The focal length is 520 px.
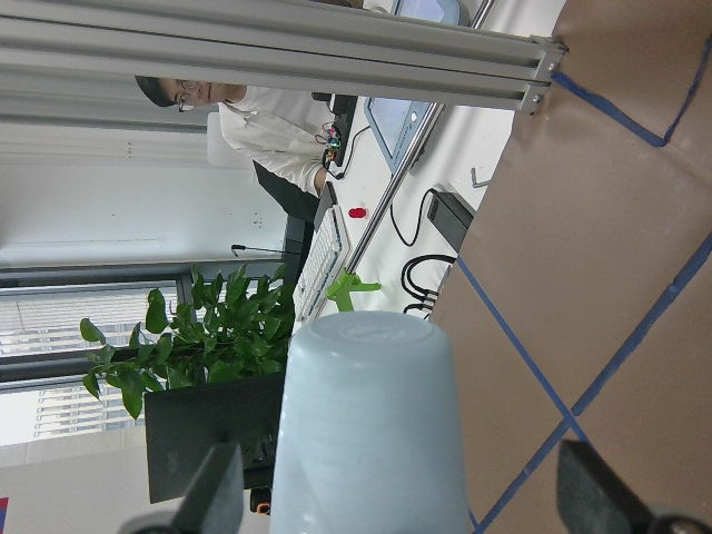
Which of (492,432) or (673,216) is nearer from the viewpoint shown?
(673,216)

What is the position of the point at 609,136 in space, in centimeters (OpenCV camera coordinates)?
(21.0, -11.0, 43.3)

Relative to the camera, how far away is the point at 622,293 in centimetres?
42.9

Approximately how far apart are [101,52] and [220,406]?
0.729 m

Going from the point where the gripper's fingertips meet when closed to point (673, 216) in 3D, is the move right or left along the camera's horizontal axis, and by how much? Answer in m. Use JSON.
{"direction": "right", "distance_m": 0.223}

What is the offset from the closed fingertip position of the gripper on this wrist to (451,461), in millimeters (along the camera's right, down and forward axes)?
(17, 3, 0)

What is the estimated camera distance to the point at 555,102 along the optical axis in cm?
48.4

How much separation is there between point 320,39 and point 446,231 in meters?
0.418

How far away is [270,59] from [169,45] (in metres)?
0.071

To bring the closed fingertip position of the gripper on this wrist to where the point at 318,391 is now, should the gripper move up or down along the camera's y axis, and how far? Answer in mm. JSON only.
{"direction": "up", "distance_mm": 21}

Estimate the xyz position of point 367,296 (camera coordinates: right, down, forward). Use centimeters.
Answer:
(2.0, 6.3, 111.0)

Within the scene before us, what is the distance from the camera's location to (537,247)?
1.701 ft

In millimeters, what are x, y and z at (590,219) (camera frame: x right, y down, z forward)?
(204, -42, 456)

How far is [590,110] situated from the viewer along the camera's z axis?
450 mm

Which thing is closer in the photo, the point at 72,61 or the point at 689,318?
the point at 72,61

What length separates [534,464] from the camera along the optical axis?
21.11 inches

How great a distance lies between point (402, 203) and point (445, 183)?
5.76 inches

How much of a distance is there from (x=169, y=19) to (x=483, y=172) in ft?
1.563

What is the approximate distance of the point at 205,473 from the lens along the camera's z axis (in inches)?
5.04

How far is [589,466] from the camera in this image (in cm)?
12.7

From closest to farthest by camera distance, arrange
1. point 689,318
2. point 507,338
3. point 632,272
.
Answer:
1. point 689,318
2. point 632,272
3. point 507,338

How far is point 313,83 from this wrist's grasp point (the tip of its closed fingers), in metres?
0.324

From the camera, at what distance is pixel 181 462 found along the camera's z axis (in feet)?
3.455

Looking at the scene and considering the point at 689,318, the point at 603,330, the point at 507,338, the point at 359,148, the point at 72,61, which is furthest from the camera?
the point at 359,148

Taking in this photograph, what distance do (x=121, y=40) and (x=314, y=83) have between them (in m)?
0.139

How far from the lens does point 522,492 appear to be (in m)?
0.557
